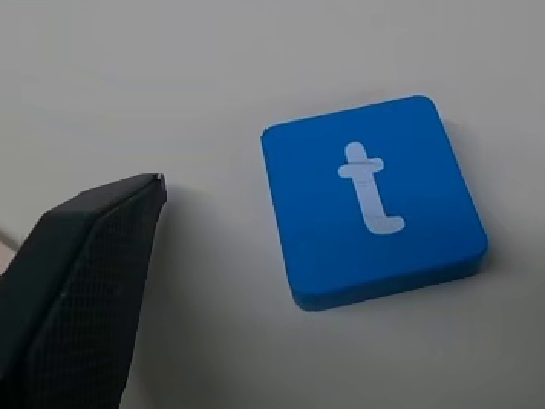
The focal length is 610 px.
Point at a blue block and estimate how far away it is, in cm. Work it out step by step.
Pixel: (374, 209)
Opposite edges: (277, 221), (465, 182)
Apparent span = sqrt((465 - 277)^2 + (221 - 182)^2) = 192 px
True span ≈ 3.2 cm
Distance = focal length * true span / apparent span = 610 * 3.2 / 192 = 10.2 cm
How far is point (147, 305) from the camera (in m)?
0.11
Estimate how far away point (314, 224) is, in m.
0.10
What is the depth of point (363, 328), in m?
0.10
